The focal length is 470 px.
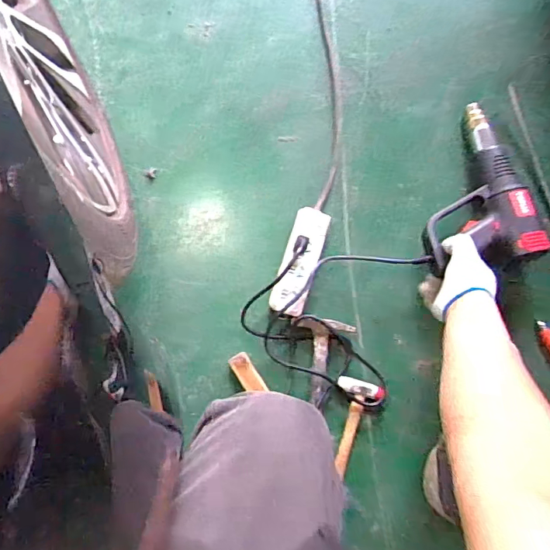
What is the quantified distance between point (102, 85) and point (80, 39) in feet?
0.322

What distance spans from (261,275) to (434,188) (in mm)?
315

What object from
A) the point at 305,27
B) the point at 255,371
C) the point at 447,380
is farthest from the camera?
the point at 305,27

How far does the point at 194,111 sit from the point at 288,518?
25.06 inches

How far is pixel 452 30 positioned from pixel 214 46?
1.384ft

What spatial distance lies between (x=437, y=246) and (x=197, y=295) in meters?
0.383

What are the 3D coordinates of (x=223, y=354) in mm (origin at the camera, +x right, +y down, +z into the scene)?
(-84, 130, 766)

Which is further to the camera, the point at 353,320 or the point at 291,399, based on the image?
the point at 353,320

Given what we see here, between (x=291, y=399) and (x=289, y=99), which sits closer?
(x=291, y=399)

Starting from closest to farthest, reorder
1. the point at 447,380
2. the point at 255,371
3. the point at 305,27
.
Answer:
1. the point at 447,380
2. the point at 255,371
3. the point at 305,27

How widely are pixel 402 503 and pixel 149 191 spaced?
64.0cm

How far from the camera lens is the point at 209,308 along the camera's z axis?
0.774 metres

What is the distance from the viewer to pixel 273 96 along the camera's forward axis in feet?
2.662

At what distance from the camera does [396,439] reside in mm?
751

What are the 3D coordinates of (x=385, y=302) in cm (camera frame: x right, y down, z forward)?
(17.7, 4.5, 77.7)

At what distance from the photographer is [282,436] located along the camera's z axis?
50.4 centimetres

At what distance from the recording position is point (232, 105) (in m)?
0.805

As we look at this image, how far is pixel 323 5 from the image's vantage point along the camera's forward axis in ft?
2.709

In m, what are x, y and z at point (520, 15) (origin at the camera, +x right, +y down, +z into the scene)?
(0.421, -0.447, 0.831)

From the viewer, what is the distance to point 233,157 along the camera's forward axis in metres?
0.798

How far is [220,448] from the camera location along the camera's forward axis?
19.64 inches

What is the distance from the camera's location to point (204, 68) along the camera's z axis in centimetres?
80.2

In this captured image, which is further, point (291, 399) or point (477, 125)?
point (477, 125)
